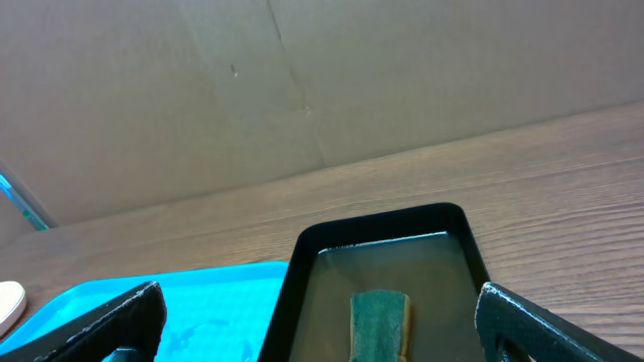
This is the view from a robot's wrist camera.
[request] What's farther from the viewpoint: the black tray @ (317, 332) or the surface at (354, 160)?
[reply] surface at (354, 160)
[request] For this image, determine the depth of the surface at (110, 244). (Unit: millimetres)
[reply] 646
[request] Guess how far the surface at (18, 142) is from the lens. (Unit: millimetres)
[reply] 746
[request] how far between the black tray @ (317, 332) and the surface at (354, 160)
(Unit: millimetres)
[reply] 391
